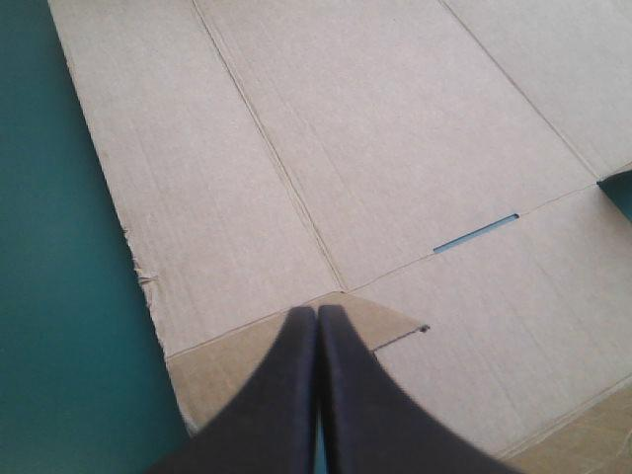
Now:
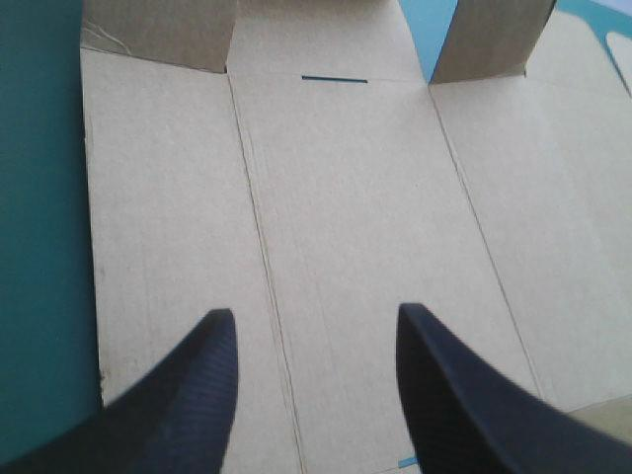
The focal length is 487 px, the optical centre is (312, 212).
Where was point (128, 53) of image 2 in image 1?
out of view
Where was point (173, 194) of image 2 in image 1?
[154, 86]
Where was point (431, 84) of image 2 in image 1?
out of view
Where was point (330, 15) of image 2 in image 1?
out of view
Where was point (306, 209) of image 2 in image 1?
[285, 71]
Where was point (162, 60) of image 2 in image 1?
out of view
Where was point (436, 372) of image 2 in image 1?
on the gripper
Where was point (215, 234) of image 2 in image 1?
[201, 108]
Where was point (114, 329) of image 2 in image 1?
[124, 197]
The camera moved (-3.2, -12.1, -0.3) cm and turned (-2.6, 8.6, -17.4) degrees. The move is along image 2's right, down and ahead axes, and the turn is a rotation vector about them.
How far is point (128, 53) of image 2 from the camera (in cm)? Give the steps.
Match in image 1: out of view, so can't triangulate
Depth ≈ 33.9 cm
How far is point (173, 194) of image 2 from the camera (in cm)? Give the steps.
Match in image 1: (154, 86)
Lens distortion: small
With the camera's turn undone = (154, 86) rotated by (2.6, -8.6, 17.4) degrees = (120, -2)
Disparity in y = -2 - 194 = -196 px
Pixels from centre = -2 - 212 = -214 px
Depth = (focal length × move down - pixels from centre × move ahead) / disparity = (487 × (-12.1) - (-214) × (-0.3)) / (-196) = (-5892.7 - 64.2) / (-196) = -5956.9 / (-196) = 30.4 cm
